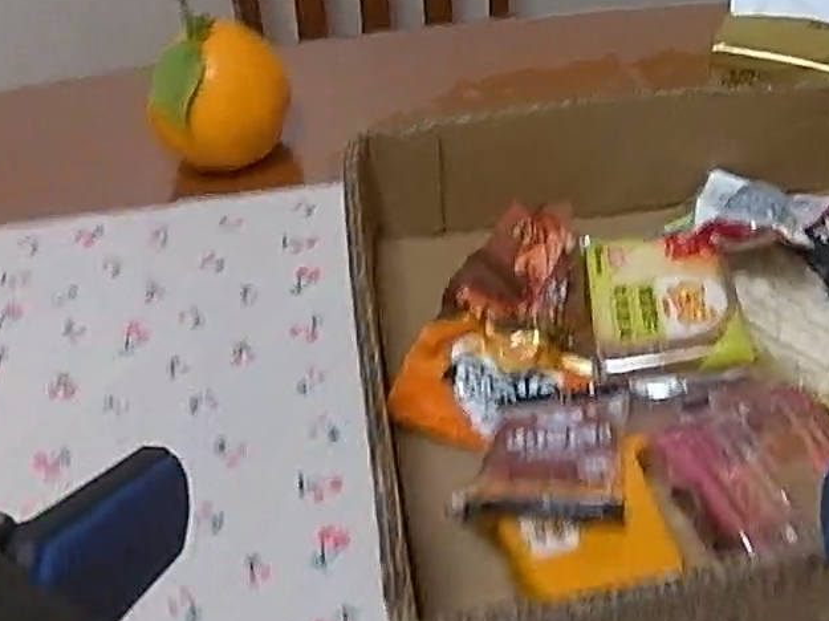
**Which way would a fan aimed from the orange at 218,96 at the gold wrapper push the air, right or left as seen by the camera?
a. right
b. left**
a

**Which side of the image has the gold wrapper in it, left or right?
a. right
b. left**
a

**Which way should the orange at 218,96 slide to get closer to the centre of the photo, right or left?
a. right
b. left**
a

